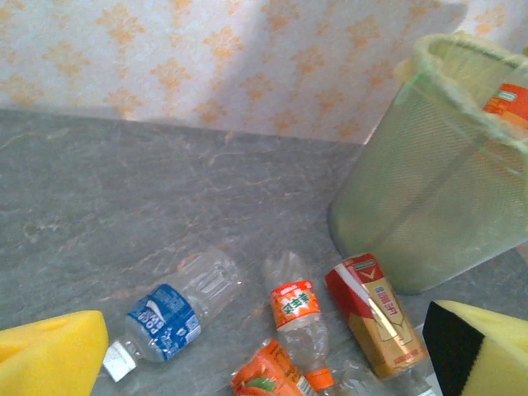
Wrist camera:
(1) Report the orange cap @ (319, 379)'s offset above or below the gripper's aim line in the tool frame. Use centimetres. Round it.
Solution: 25 centimetres down
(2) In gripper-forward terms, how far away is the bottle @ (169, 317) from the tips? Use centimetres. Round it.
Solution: 16 centimetres
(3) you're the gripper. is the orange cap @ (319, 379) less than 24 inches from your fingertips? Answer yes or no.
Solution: yes
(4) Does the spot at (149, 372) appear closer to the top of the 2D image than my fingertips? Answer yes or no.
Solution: no
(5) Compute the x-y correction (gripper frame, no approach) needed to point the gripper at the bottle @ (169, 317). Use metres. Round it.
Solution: 0.09 metres left; 0.17 metres down
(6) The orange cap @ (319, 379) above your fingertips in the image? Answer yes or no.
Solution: no
